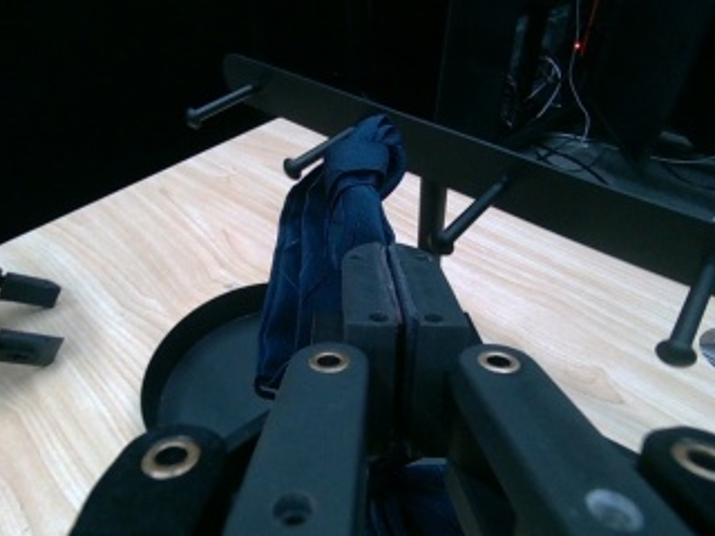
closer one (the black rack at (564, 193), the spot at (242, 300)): The black rack at (564, 193).
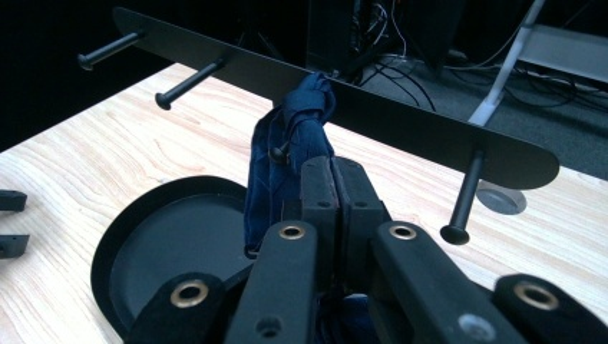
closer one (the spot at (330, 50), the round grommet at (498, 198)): The round grommet at (498, 198).
